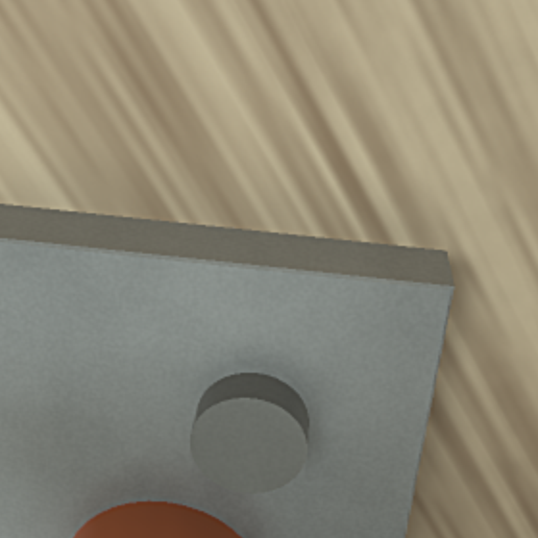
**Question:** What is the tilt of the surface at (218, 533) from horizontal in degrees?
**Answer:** 89

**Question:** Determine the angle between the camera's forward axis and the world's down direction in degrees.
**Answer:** 27

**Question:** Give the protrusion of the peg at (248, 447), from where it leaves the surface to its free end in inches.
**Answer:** 0.3

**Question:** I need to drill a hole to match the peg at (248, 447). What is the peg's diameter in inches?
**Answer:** 0.8

